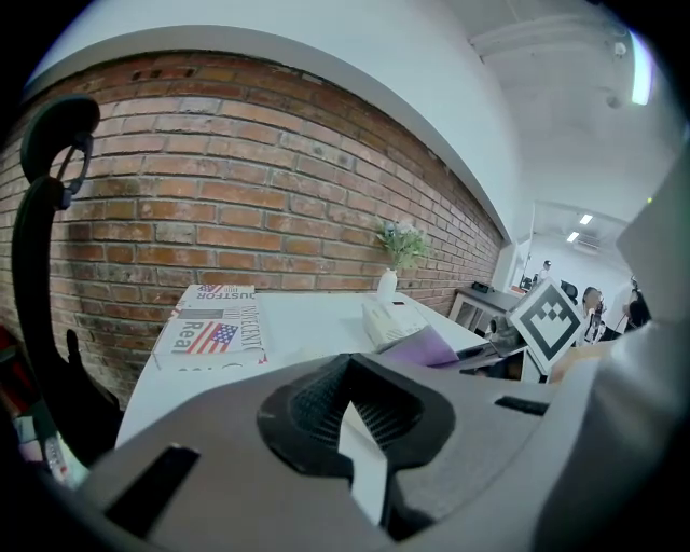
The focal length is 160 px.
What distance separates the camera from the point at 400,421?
0.061m

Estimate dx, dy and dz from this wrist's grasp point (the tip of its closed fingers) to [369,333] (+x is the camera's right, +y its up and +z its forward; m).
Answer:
(0.042, -0.080, 0.242)

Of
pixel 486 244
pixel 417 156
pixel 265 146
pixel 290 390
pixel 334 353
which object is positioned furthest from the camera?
pixel 486 244

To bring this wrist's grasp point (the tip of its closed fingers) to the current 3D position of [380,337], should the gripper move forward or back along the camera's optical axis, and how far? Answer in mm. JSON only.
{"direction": "forward", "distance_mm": 188}

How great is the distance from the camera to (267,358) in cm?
24.0

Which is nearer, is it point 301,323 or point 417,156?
point 301,323

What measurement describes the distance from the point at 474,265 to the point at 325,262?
146.9 cm

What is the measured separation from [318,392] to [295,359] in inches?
8.55

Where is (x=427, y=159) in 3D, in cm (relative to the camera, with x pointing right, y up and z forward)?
(38.2, 55.0, 63.1)

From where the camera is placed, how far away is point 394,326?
0.326 metres

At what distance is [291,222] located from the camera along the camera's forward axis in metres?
0.448

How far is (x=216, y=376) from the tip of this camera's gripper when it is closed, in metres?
0.224

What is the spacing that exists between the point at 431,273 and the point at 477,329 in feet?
6.625

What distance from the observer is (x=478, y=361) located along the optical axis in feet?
0.428

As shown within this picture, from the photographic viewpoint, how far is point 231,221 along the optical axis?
366 millimetres

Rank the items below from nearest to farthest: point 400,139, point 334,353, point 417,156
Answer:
point 334,353 → point 400,139 → point 417,156

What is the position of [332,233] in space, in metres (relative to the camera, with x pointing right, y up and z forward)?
(-0.047, 0.135, 0.522)

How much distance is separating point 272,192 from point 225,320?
0.343 meters

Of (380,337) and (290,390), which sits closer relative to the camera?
(290,390)

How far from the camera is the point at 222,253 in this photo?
377 mm

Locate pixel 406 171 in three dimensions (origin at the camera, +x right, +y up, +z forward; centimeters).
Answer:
(25.2, 43.3, 59.6)

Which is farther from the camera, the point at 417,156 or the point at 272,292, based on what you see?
the point at 417,156

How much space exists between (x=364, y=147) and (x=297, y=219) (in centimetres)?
34.9

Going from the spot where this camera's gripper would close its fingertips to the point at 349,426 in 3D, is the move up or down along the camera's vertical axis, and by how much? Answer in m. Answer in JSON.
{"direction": "down", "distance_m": 0.126}

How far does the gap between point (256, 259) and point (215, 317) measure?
0.221 meters

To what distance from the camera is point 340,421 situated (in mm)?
85

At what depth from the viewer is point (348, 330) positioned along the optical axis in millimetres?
377
